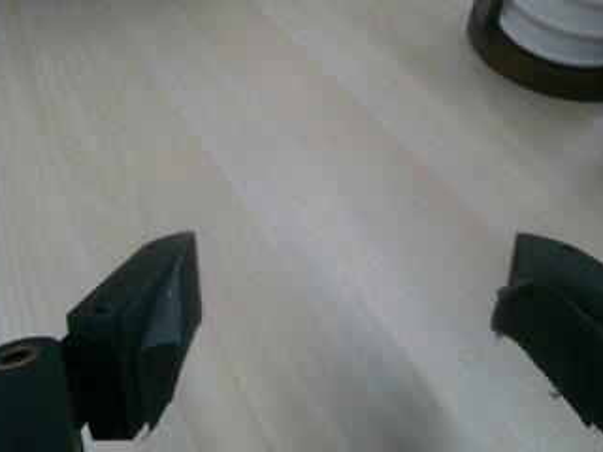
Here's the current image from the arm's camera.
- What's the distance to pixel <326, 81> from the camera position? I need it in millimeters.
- Around 224 millimeters.
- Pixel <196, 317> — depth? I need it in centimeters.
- Around 9.5 centimeters.
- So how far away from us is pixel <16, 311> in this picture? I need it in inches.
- Around 6.4 inches.
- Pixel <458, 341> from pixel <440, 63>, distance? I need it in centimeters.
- Around 15.8 centimeters.
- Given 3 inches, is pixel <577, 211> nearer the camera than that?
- No.
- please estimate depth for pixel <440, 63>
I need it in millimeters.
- Around 227 millimeters.
